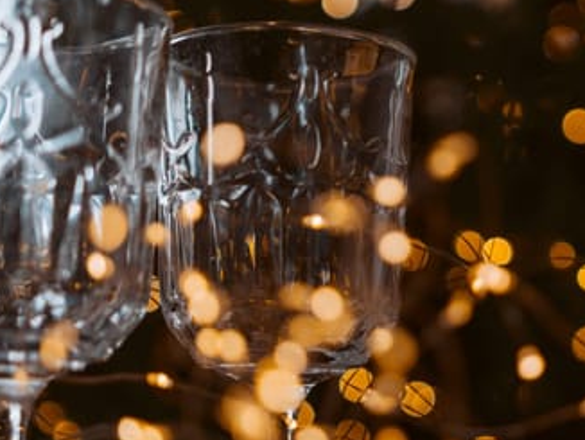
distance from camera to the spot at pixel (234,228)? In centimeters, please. 53 cm.
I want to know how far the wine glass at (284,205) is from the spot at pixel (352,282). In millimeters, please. 32 mm.
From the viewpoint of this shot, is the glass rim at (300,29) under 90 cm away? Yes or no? Yes.
